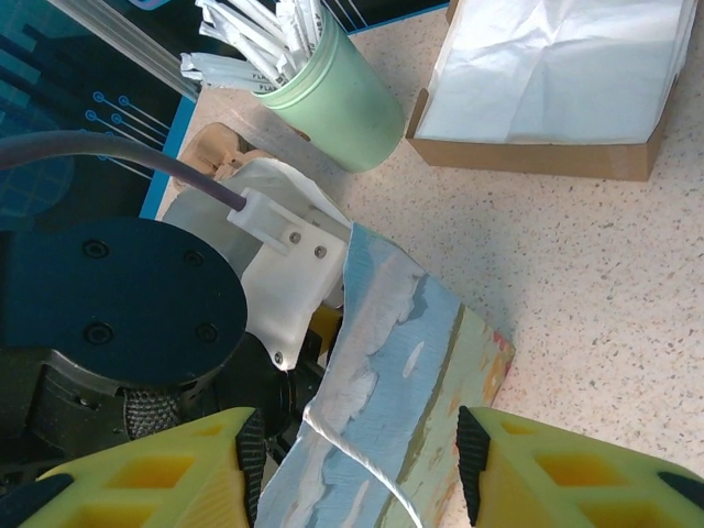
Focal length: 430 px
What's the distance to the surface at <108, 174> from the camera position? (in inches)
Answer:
I'd estimate 30.6 in.
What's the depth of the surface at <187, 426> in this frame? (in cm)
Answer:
Looks like 8.0 cm.
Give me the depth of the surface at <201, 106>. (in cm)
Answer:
79.9 cm from the camera.
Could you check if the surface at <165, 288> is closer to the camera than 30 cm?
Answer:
yes
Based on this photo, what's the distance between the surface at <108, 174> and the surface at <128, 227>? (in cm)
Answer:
I get 76.7 cm.
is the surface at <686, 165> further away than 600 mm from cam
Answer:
no
